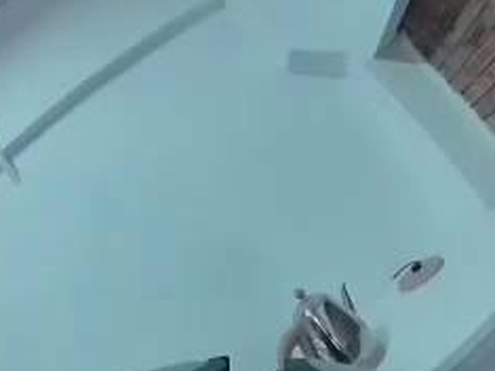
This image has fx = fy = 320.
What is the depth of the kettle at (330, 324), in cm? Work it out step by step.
True size ~ 15.6 cm
Endpoints: (289, 329), (363, 321)
Apparent size = sqrt((363 - 289)**2 + (329 - 321)**2) = 74 px
Depth = focal length * true size / apparent size = 320 * 15.6 / 74 = 67.5 cm
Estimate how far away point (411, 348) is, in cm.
54.9
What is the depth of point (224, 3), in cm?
131.2
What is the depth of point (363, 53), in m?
1.034
